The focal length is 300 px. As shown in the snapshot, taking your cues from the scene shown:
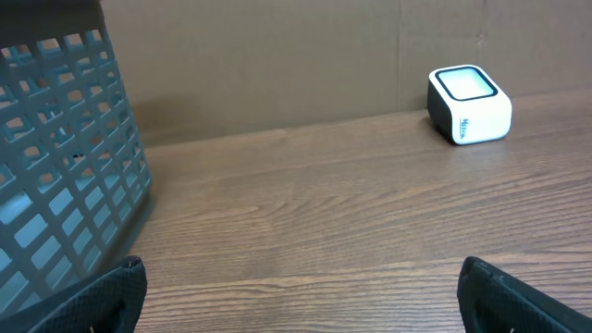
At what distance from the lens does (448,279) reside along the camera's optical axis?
10.66 inches

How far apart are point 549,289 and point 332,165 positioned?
29.6 centimetres

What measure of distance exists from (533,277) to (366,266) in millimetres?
142

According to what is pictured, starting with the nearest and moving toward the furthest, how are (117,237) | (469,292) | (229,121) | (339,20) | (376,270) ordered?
(469,292)
(376,270)
(117,237)
(339,20)
(229,121)

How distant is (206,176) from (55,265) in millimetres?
274

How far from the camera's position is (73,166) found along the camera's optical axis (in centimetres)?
27.8

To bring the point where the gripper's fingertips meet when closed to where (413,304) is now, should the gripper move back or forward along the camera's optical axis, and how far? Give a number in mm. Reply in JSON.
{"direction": "forward", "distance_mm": 161}

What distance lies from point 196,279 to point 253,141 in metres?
0.333

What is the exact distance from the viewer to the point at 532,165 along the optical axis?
39.4 centimetres

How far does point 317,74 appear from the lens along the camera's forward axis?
1.933ft

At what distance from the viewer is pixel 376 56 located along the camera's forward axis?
0.564m

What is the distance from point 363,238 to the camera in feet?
1.084

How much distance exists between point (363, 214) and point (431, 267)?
0.334 ft

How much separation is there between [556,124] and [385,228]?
0.366 metres

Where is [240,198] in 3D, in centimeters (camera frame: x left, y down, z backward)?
(8.2, 4.5, -43.7)

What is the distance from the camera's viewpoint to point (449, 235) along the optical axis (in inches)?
12.40

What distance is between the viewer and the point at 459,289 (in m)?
0.089

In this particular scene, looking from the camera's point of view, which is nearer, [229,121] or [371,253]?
[371,253]

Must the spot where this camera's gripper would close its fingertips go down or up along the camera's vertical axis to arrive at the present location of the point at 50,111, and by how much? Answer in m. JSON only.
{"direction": "up", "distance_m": 0.083}

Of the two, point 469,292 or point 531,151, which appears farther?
point 531,151

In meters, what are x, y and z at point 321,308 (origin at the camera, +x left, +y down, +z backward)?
(-0.021, 0.125, -0.266)

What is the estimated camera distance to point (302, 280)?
29.6 cm

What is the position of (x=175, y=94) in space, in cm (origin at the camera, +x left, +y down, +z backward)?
(25.8, -15.4, -63.4)

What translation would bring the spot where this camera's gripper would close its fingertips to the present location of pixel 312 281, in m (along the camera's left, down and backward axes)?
(-0.015, 0.078, -0.198)

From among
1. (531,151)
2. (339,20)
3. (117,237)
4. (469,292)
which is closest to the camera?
(469,292)

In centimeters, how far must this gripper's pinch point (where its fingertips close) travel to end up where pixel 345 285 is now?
20.8

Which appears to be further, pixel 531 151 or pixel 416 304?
pixel 531 151
